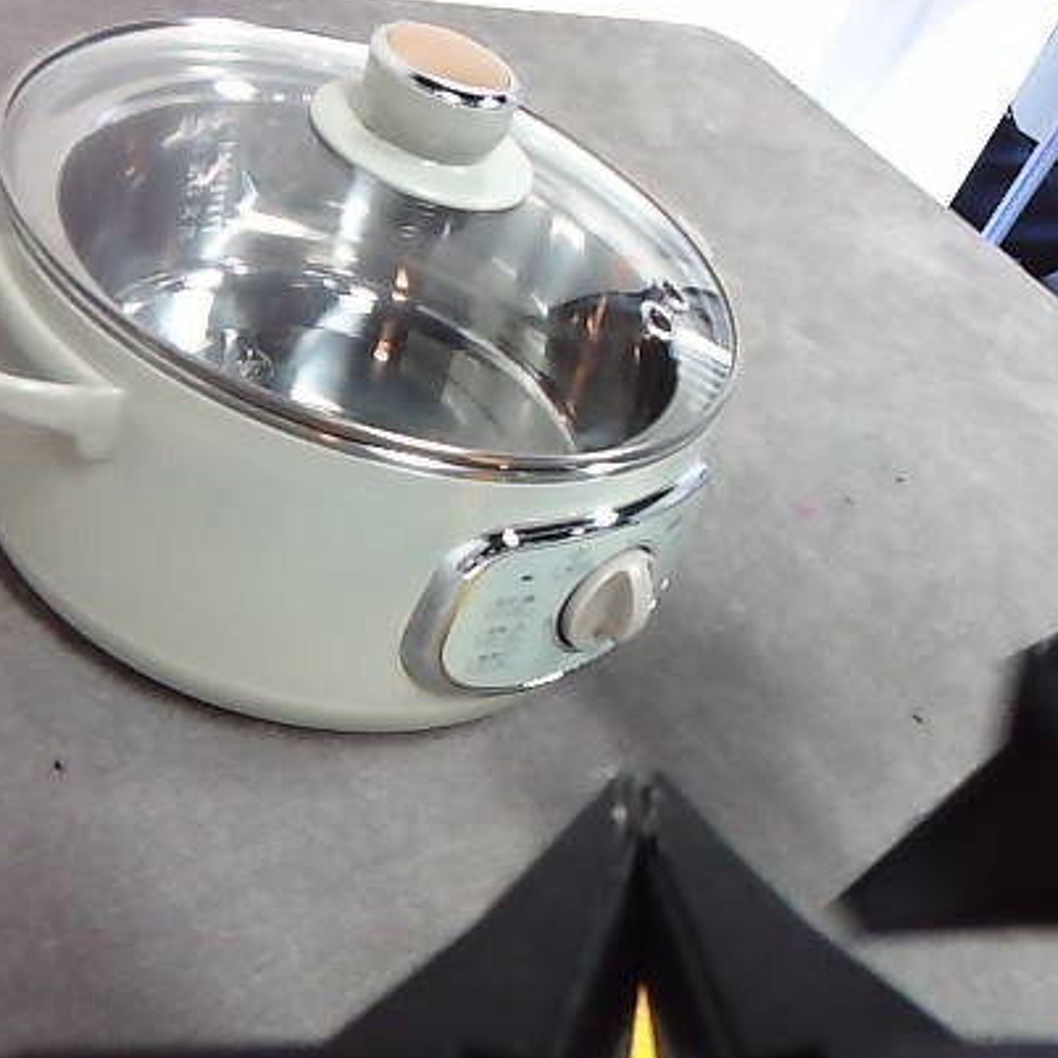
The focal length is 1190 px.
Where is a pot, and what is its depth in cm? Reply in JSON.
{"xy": [251, 532], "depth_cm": 32.8}
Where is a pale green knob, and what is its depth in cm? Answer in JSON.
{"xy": [432, 106], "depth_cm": 34.6}
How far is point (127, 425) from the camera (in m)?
0.314
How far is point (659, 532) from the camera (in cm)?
38.7
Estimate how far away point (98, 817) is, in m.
0.358
